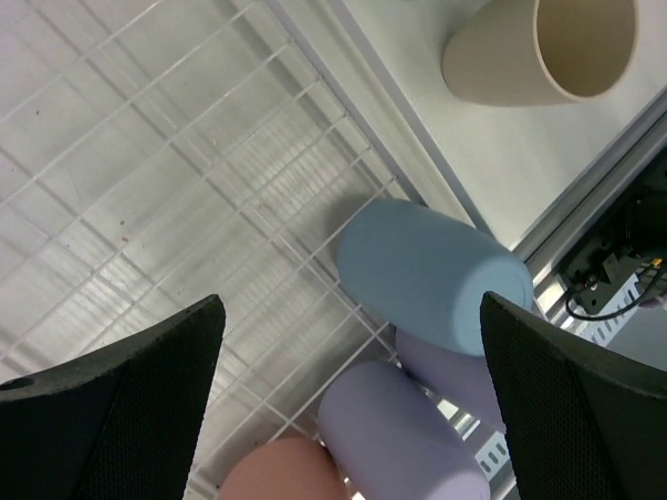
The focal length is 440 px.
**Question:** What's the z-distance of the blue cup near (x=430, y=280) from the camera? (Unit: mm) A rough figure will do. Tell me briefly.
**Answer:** 209 millimeters or so.

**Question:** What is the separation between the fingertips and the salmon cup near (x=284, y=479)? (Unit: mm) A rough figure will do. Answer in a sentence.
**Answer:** The fingertips are 175 millimeters from the salmon cup near (x=284, y=479).

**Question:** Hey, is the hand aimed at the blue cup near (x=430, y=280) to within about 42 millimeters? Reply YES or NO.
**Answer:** NO.

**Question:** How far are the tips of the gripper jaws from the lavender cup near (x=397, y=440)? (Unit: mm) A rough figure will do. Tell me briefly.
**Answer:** 137 millimeters from the fingertips.

